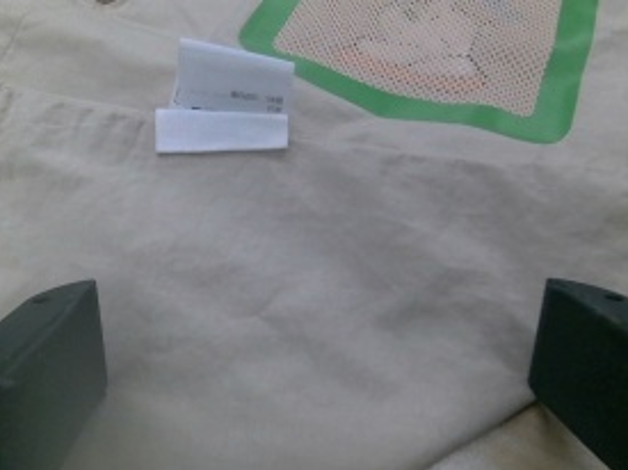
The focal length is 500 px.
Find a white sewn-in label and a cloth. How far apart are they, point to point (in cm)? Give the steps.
White sewn-in label: at (231, 80), depth ≈ 11.5 cm
Cloth: at (323, 270), depth ≈ 10.6 cm
Gap across the image ≈ 4.8 cm
Depth gap = 11.5 − 10.6 = 0.9 cm
Total distance = √(gap across the image² + depth gap²) = √(4.8² + 0.9²) = 4.9 cm
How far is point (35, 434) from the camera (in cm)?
6.7
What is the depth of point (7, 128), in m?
0.12
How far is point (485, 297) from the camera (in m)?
0.10
